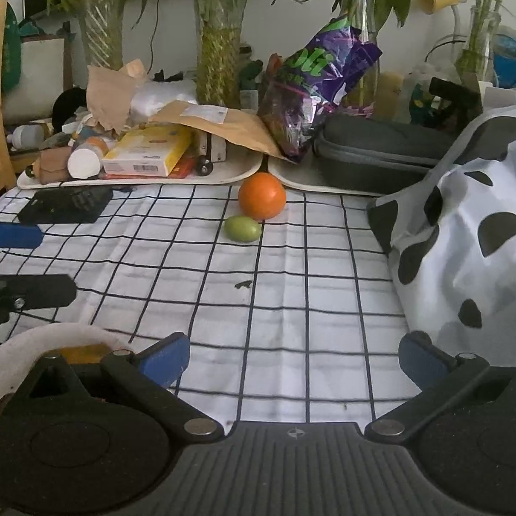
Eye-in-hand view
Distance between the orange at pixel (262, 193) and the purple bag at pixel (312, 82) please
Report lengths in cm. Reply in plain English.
Around 18.1 centimetres.
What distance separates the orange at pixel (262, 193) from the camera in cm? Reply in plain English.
32.3 centimetres from the camera.
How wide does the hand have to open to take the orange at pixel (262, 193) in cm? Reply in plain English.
That'd be about 4.9 centimetres.
